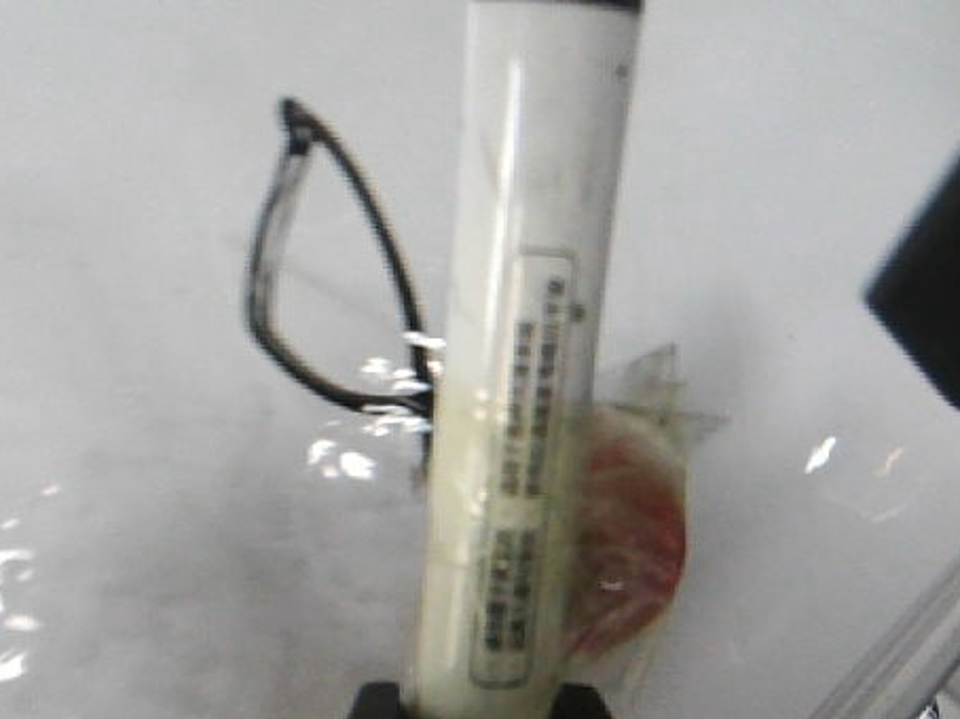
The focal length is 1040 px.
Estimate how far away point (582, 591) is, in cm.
12.1
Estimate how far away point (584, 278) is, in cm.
8.8
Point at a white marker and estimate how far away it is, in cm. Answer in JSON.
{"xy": [548, 64], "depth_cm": 8.1}
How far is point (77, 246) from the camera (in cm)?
14.7
